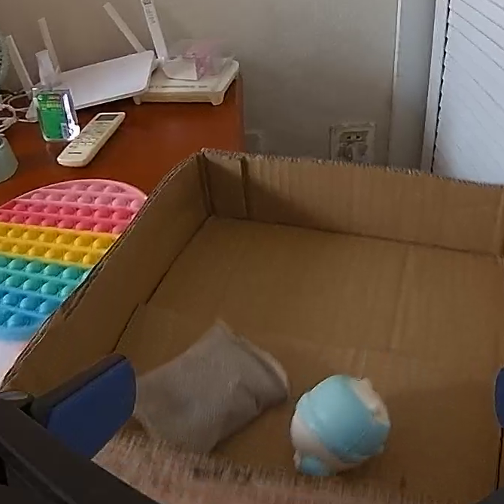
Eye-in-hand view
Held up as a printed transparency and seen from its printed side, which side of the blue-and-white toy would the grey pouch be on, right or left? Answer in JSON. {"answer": "left"}
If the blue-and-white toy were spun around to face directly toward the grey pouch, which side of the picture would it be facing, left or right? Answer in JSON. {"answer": "left"}
